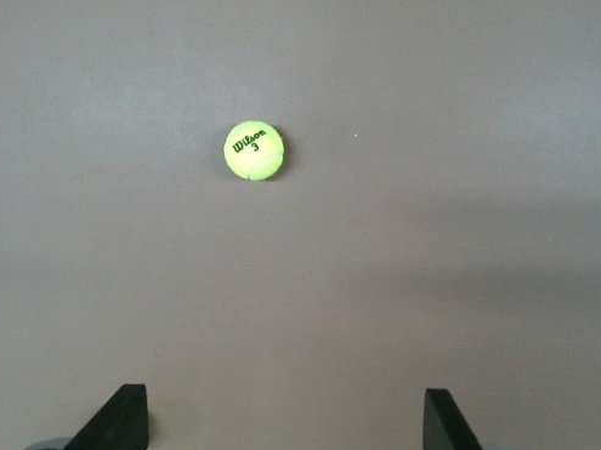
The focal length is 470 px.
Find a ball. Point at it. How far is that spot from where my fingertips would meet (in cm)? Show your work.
Where the fingertips would meet: at (286, 414), depth ~ 16.4 cm
Ball: at (255, 152), depth ~ 52.9 cm
Forward = object depth - fingertip depth = 52.9 - 16.4 = 36.5 cm
Right of the fingertips ~ -5.7 cm
Down from the fingertips ~ -15.7 cm
Distance = sqrt(forward**2 + right**2 + down**2) = sqrt(36.5**2 + (-5.7)**2 + (-15.7)**2) = 40.1 cm
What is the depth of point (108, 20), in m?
0.564
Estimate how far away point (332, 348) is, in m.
0.630
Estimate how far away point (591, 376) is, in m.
0.624
